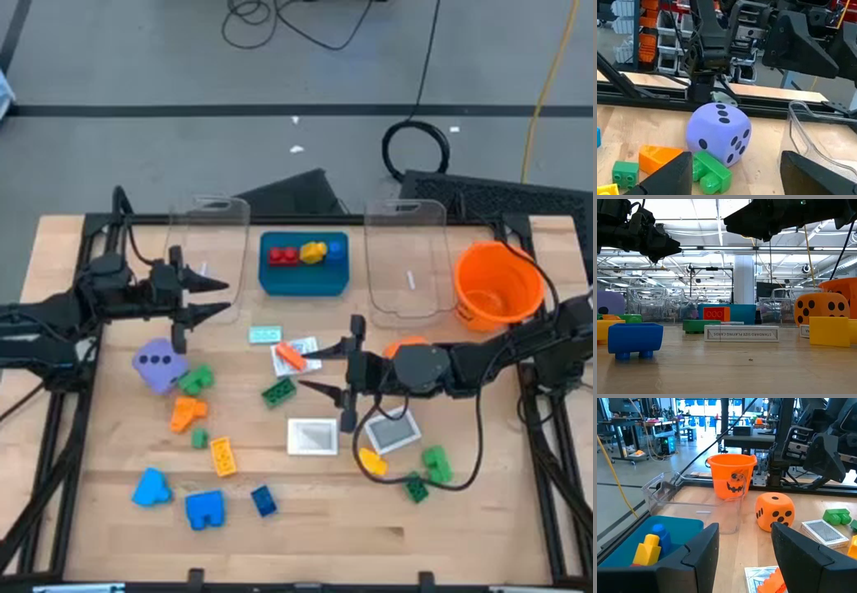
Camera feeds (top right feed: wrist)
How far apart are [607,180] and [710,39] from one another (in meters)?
0.303

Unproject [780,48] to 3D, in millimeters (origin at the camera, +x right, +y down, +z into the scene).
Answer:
(54, -50, 277)

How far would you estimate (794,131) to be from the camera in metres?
0.380

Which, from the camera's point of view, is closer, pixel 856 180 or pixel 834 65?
pixel 834 65

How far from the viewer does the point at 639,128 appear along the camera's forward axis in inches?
18.32

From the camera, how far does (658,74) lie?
690 millimetres

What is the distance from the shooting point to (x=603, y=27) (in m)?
3.654

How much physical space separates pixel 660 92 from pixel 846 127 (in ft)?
1.454

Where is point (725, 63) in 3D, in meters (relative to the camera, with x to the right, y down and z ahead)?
(-0.004, -0.067, 0.526)

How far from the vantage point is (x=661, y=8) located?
228.3 cm

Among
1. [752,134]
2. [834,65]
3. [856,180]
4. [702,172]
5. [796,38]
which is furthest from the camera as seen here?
[752,134]

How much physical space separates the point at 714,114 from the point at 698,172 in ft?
0.301

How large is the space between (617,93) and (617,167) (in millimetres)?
238

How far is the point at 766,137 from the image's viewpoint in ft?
1.712

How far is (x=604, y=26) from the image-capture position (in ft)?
12.050

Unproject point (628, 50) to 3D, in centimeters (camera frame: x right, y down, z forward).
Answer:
(-94.2, -44.8, 246.8)

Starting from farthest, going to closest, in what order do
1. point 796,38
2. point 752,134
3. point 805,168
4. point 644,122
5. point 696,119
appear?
point 752,134 → point 644,122 → point 696,119 → point 796,38 → point 805,168

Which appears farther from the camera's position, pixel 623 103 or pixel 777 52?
pixel 623 103

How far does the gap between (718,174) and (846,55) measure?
0.701 ft

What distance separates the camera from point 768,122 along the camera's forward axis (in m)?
0.585

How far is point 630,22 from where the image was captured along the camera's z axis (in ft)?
7.827

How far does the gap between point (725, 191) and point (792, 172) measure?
29.4 centimetres

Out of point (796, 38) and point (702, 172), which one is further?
point (702, 172)
